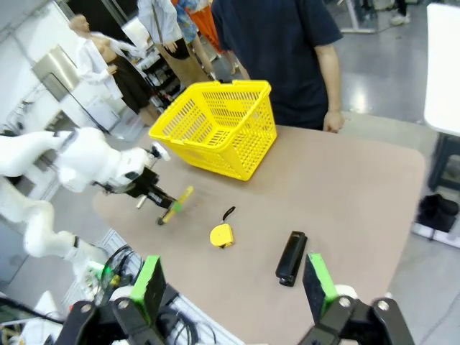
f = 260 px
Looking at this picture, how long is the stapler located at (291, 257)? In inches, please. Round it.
~5 inches
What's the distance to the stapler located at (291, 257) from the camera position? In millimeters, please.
~512 millimeters
